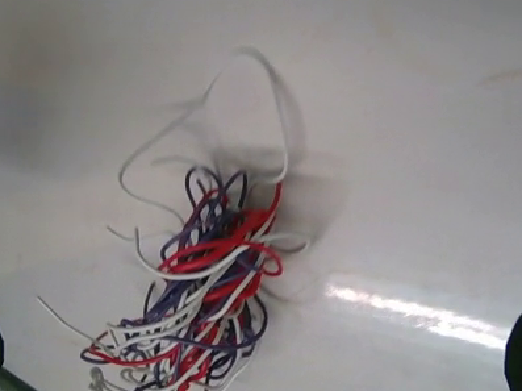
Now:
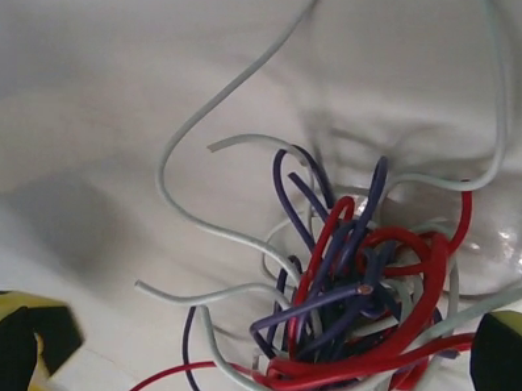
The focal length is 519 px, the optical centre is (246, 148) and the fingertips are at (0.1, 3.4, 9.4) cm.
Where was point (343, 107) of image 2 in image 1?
[225, 143]
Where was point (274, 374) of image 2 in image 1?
[171, 265]
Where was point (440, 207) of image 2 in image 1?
[269, 193]
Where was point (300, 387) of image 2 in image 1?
[183, 271]
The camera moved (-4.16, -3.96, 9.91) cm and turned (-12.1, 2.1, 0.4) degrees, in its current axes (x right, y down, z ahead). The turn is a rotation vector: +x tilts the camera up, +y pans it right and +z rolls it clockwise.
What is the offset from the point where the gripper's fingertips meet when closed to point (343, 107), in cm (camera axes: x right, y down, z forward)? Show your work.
Same point in image 1: (225, 143)
Lens distortion: small
Corrected for the turn = (225, 143) rotated by (12.1, -2.1, -0.4) degrees = (205, 32)
Parallax in x = 205 - 343 = -138 px
Pixels from centre = 205 - 246 = -41 px
Depth = (focal length * move right - pixels from centre * move ahead) / parallax = (519 * (-4.16) - (-41) * 9.91) / (-138) = (-2159.04 - (-406.31)) / (-138) = -1752.73 / (-138) = 12.7 cm
Right of the camera = (x - centre x) * depth / focal length = (343 - 246) * 12.7 / 519 = 2.4 cm
Down from the camera = (y - centre y) * depth / focal length = (107 - 148) * 12.7 / 519 = -1.0 cm
Offset = (right, down, depth) - fingertips = (2.4, -1.0, 12.7) - (0.1, 3.4, 9.4) = (2.3, -4.4, 3.3) cm
Would closing now pinch that exact spot? no
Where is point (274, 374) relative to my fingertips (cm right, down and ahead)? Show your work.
Same point in image 1: (171, 265)
Lens distortion: small
Corrected for the turn = (171, 265) rotated by (12.1, -2.1, -0.4) degrees = (154, 154)
Parallax in y = 154 - 374 = -220 px
Pixels from centre = 154 - 148 = 6 px
Depth = (focal length * move down - pixels from centre * move ahead) / parallax = (519 * (-3.96) - 6 * 9.91) / (-220) = (-2055.24 - 59.46) / (-220) = -2114.7 / (-220) = 9.6 cm
Right of the camera = (x - centre x) * depth / focal length = (274 - 246) * 9.6 / 519 = 0.5 cm
Down from the camera = (y - centre y) * depth / focal length = (374 - 148) * 9.6 / 519 = 4.2 cm
Offset = (right, down, depth) - fingertips = (0.5, 4.2, 9.6) - (0.1, 3.4, 9.4) = (0.4, 0.8, 0.2) cm
Would closing now pinch that exact spot? yes
